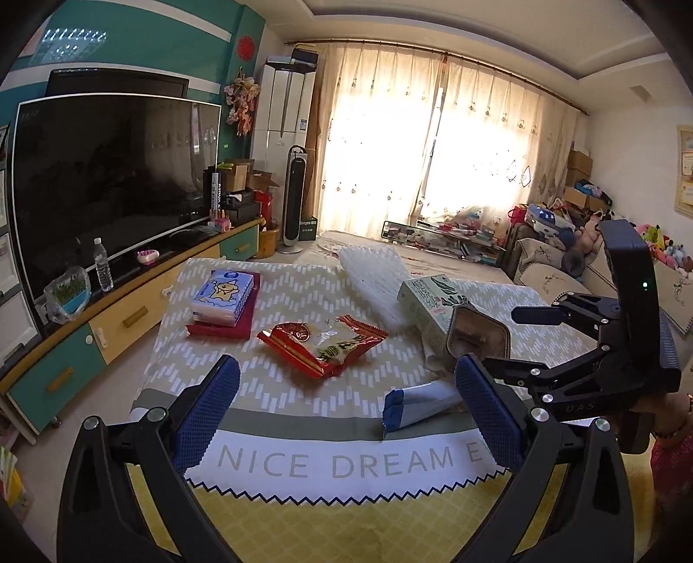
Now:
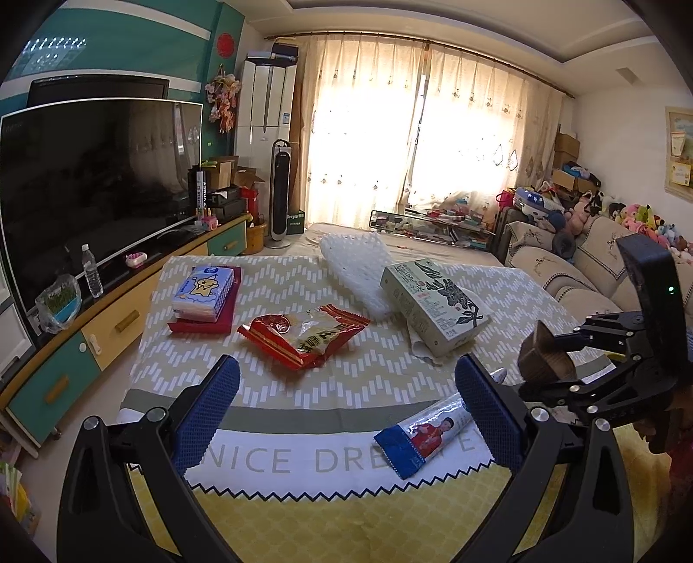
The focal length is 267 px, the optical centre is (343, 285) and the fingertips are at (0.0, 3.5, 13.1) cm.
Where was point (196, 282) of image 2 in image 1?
[216, 286]
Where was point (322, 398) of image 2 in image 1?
[339, 406]
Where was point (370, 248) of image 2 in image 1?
[388, 261]
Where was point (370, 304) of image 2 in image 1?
[387, 317]
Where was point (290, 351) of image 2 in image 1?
[310, 360]
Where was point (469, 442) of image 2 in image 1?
[477, 453]
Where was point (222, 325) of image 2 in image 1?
[241, 330]
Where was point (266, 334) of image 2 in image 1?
[287, 342]
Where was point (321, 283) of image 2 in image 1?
[339, 293]
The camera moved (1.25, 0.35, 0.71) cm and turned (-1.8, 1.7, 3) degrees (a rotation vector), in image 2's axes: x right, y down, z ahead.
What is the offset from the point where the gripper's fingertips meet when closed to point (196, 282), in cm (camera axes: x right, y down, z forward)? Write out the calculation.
Match in image 1: (216, 286)
Lens distortion: too large to triangulate
Depth ≈ 26.7 cm
Right of the camera ≈ -16.6 cm
Down from the camera ≈ -0.4 cm
Offset = (right, down, depth) - fingertips = (-16.6, -0.4, 26.7) - (0.0, 3.5, 13.1) = (-16.6, -3.9, 13.6) cm
If I closed now, would that point be between the fingertips? no
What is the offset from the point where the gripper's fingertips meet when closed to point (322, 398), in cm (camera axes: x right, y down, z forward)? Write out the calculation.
Match in image 1: (339, 406)
Lens distortion: too large to triangulate
Depth ≈ 19.8 cm
Right of the camera ≈ -1.7 cm
Down from the camera ≈ 9.0 cm
Offset = (right, down, depth) - fingertips = (-1.7, 9.0, 19.8) - (0.0, 3.5, 13.1) = (-1.7, 5.5, 6.7) cm
If I closed now, would that point be between the fingertips? no
